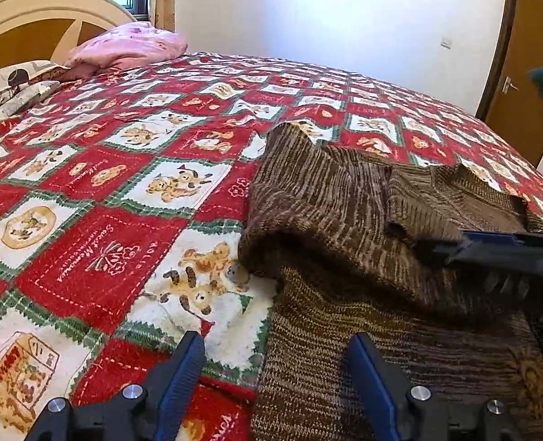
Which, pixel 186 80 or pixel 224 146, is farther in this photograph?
pixel 186 80

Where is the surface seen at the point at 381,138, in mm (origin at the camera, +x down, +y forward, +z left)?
(-112, 338, -143)

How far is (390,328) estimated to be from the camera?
120 millimetres

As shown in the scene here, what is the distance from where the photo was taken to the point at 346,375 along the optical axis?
0.324ft

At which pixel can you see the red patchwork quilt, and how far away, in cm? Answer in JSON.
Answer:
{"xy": [81, 242], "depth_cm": 15.1}

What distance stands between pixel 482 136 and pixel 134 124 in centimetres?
79.2

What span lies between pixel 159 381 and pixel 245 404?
0.040 m

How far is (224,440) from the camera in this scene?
7.8 cm

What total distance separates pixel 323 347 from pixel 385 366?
0.116 feet

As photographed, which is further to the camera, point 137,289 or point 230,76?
point 230,76

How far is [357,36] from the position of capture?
168.2cm

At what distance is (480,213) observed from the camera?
22.9 cm

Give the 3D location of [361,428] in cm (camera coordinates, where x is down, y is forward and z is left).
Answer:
(7.8, 8.1, -3.5)

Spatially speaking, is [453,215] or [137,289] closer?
[137,289]

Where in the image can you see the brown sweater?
(317, 205)

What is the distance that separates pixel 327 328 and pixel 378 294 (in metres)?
0.036

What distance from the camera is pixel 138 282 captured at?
13.3cm

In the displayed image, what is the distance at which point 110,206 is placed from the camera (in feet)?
0.601

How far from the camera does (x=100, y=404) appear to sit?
0.058 m
